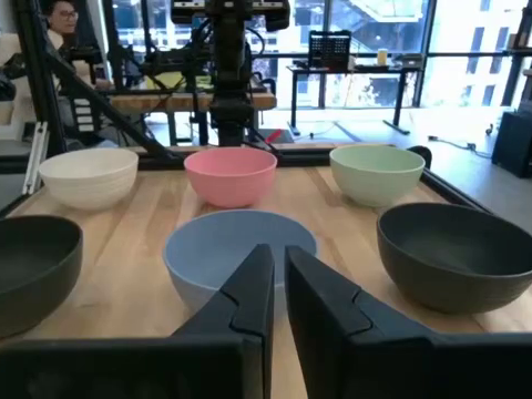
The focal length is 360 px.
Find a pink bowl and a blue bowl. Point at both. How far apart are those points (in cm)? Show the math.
Pink bowl: at (245, 175), depth ≈ 52.8 cm
Blue bowl: at (211, 244), depth ≈ 39.5 cm
Difference across the image ≈ 9.1 cm
Depth difference = 52.8 - 39.5 = 13.3 cm
Distance = √(difference across the image² + depth difference²) = √(9.1² + 13.3²) = 16.1 cm
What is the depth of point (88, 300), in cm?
37.7
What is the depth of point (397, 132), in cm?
422.6
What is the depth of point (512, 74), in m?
4.093
